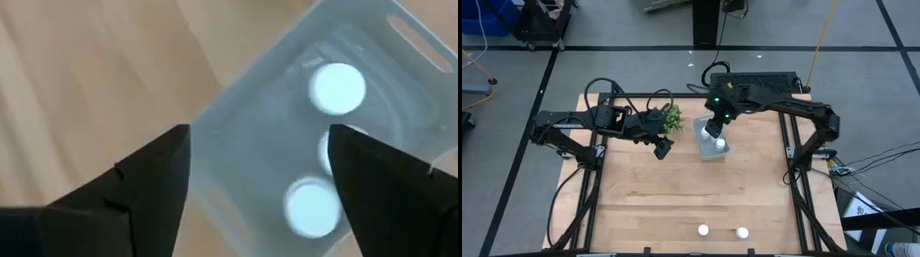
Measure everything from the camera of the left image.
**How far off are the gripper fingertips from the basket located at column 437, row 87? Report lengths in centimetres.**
22.3 cm

